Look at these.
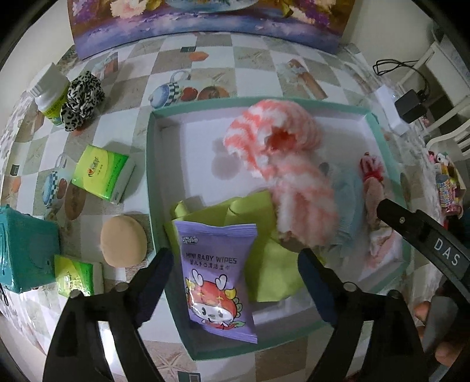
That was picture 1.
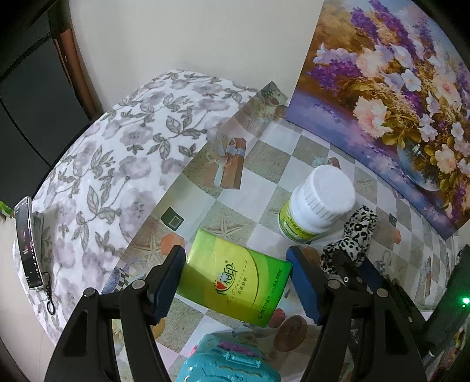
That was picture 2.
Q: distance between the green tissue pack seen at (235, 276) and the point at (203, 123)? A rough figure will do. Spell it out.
Two hundred eighty-four millimetres

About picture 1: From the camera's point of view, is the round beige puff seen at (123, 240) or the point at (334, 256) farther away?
The point at (334, 256)

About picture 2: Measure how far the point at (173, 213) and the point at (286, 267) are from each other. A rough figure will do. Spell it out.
One hundred fifty-eight millimetres

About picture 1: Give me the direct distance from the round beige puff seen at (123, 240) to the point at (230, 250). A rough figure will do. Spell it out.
Ninety-nine millimetres

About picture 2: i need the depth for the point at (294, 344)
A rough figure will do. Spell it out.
One hundred sixty-four millimetres

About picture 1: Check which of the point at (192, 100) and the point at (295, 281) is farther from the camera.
The point at (192, 100)

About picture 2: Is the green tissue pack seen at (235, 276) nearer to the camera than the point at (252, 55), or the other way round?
The green tissue pack seen at (235, 276)

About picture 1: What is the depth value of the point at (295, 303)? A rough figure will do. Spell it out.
One hundred fifty-two millimetres

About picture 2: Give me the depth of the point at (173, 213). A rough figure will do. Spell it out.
Two hundred thirteen millimetres

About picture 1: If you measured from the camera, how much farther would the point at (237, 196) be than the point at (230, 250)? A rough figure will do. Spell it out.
Forty-six millimetres

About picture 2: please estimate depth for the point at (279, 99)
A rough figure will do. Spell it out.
Three hundred forty-nine millimetres

